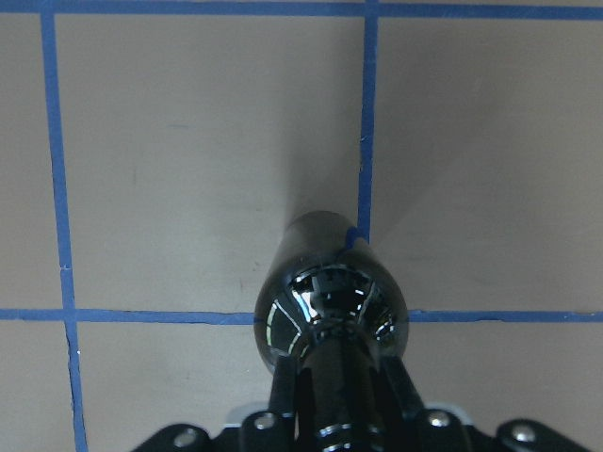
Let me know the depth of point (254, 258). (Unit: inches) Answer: 14.0 inches
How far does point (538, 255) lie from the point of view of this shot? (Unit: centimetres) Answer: 35.7 centimetres
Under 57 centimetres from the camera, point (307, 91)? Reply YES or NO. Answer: YES
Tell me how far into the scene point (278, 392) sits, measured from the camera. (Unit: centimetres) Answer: 13.2 centimetres
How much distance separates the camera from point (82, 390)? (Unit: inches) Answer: 14.7 inches
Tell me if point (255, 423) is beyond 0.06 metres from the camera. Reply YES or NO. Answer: YES
